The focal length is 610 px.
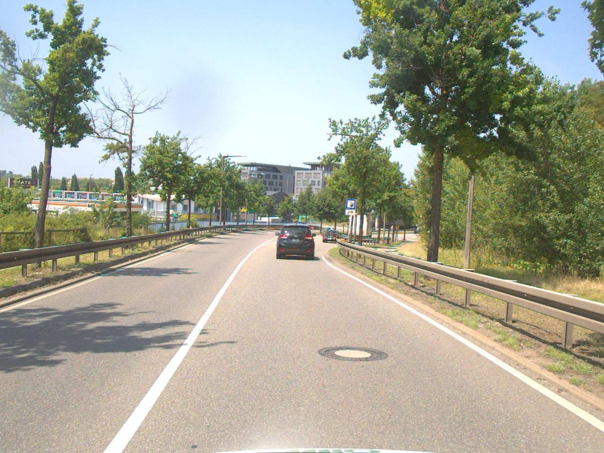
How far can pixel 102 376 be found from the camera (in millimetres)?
6111

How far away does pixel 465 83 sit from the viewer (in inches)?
638

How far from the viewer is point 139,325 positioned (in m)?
9.03

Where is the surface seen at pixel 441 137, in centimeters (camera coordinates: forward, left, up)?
(1524, -348, 211)

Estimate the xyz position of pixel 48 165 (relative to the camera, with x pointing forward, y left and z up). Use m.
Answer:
(15.91, 6.63, 1.51)

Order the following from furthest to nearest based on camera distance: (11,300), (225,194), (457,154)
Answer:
(225,194)
(457,154)
(11,300)

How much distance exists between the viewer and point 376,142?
28.2 m

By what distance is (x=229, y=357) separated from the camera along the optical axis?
697cm

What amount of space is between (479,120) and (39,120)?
1157 cm

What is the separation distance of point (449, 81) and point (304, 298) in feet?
22.4

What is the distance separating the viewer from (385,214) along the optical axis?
7223cm

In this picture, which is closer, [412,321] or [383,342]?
[383,342]

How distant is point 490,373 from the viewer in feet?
21.3

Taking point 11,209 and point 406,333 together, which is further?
point 11,209

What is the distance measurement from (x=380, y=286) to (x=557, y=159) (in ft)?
30.2

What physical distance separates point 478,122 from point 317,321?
10.4m

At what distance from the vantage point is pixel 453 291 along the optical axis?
1426 centimetres

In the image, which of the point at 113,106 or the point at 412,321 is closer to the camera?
the point at 412,321

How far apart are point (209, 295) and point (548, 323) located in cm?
666

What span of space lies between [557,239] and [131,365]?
57.8 feet

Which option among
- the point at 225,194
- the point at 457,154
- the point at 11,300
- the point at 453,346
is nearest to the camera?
the point at 453,346

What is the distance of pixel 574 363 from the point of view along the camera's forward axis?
6.59m

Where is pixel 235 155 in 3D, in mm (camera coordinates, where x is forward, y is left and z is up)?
(70511, 7691, 7798)
